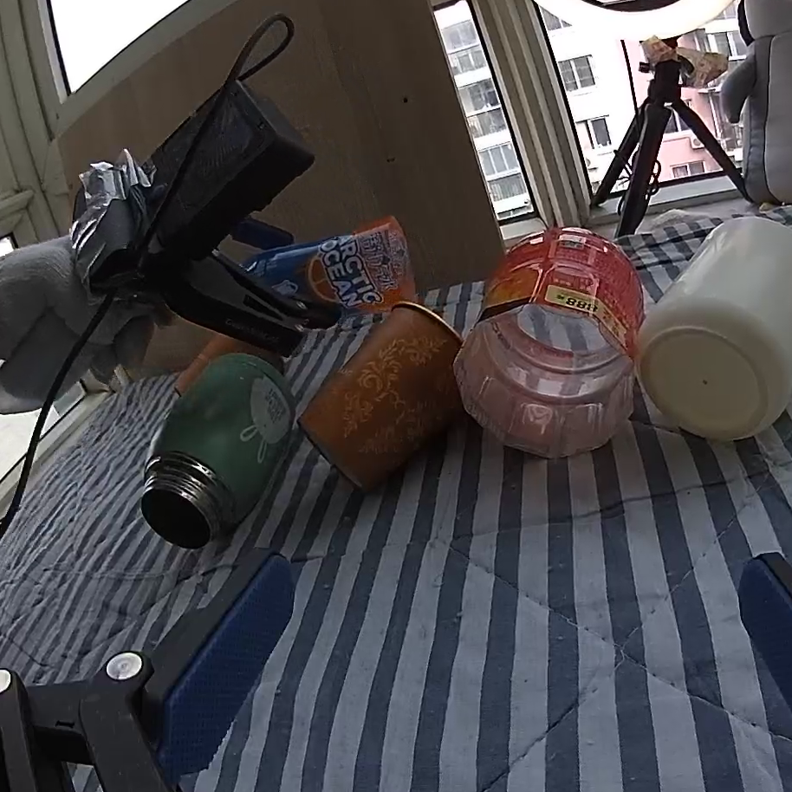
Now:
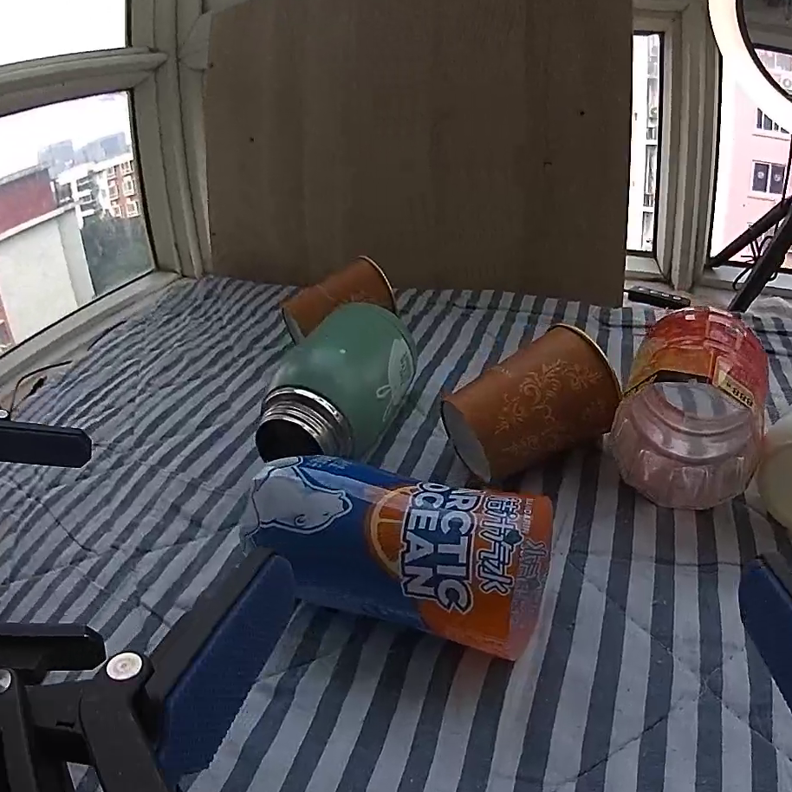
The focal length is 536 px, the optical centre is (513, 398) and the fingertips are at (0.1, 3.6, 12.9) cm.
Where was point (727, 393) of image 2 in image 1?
[563, 307]
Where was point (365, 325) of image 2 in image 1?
[225, 373]
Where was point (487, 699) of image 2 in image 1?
[371, 724]
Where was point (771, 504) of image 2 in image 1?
[674, 415]
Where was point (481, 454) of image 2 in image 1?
[342, 463]
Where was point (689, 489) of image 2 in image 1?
[583, 430]
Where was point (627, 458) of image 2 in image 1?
[501, 418]
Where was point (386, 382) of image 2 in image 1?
[250, 423]
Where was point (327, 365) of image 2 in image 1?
[189, 422]
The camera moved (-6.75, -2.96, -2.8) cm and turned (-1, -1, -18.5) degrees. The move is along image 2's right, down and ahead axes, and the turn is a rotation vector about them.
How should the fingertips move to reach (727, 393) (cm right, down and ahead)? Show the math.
In image 1: (563, 307)
Lens distortion: too large to triangulate
Depth by eye ≈ 23.9 cm
Right of the camera ≈ 10.1 cm
Down from the camera ≈ -0.2 cm
From the fingertips = (right, down, depth) − fingertips = (10.1, -0.2, 23.9) − (0.1, 3.6, 12.9) = (10.0, -3.8, 11.0) cm
Between the fingers? no
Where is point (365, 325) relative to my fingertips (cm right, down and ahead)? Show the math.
In image 1: (225, 373)
Lens distortion: too large to triangulate
Depth by eye ≈ 33.2 cm
Right of the camera ≈ -9.5 cm
Down from the camera ≈ -4.7 cm
From the fingertips = (right, down, depth) − fingertips = (-9.5, -4.7, 33.2) − (0.1, 3.6, 12.9) = (-9.6, -8.3, 20.3) cm
Between the fingers? no
